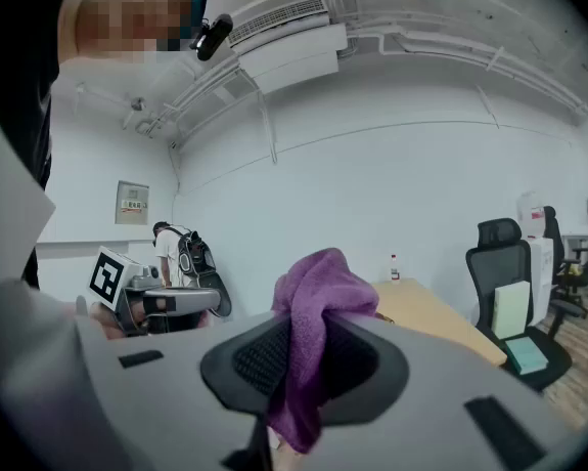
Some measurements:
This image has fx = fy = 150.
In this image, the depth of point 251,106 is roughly 1.7 meters.
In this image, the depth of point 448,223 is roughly 0.9 meters.
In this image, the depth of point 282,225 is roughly 1.5 meters.
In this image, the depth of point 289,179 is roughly 1.5 meters.
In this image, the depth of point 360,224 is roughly 1.2 meters.
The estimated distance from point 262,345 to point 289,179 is 1.5 meters.
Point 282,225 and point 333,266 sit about 1.4 meters from each other.
